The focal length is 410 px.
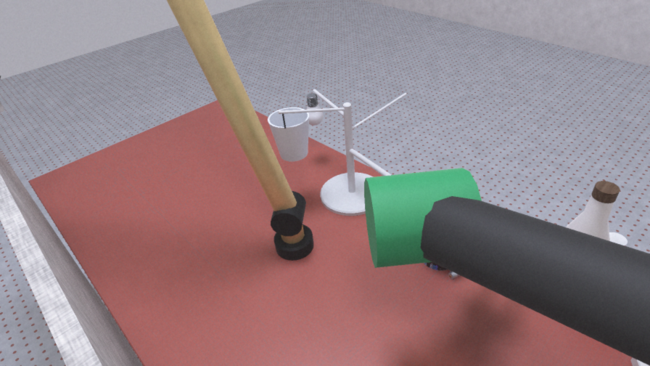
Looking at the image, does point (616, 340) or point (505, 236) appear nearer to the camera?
point (616, 340)

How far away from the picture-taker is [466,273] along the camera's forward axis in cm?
40.7

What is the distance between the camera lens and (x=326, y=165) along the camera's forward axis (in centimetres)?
107.6

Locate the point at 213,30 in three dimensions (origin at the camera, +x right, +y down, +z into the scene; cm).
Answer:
(-15.8, -21.6, 58.0)

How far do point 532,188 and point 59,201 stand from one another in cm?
182.0

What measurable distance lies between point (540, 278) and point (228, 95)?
0.482 meters

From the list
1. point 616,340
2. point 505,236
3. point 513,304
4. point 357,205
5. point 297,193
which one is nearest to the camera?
point 616,340

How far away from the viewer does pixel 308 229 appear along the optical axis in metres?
0.840

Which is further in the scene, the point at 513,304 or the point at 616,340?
the point at 513,304

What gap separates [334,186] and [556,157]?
1.553m

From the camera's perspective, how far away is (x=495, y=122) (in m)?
2.344

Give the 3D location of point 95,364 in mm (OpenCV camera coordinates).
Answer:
(-173, 137, 309)

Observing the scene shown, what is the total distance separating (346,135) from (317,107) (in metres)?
0.151

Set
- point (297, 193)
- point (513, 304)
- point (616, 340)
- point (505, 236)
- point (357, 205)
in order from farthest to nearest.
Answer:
point (357, 205), point (297, 193), point (513, 304), point (505, 236), point (616, 340)

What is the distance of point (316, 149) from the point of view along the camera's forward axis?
1144mm

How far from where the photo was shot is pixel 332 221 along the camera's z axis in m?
0.904

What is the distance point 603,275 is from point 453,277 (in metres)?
0.442

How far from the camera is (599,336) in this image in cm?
32.2

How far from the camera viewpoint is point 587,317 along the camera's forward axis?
1.051 ft

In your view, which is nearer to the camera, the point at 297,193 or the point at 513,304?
the point at 513,304

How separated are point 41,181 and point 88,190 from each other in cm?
17.2

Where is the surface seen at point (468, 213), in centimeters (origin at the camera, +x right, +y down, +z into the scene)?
(14.3, 3.1, 40.7)

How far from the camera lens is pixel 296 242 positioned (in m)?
0.813
